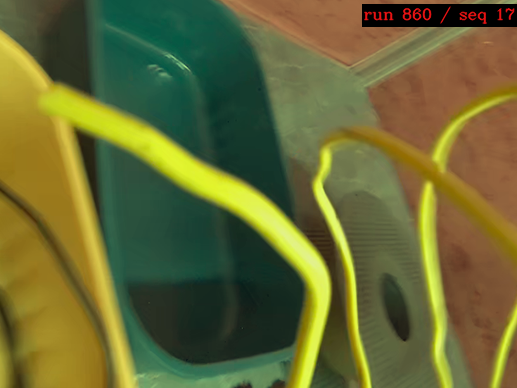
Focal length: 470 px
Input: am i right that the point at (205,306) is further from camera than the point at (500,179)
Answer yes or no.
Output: No
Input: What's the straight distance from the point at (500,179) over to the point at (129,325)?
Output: 27.5 inches
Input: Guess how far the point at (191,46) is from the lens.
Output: 14.9 inches
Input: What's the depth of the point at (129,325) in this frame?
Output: 8.1 inches
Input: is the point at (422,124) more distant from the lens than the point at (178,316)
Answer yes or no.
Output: Yes
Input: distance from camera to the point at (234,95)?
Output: 15.1 inches
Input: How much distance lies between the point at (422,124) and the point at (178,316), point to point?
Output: 24.8 inches
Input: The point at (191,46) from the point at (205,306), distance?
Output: 7.5 inches
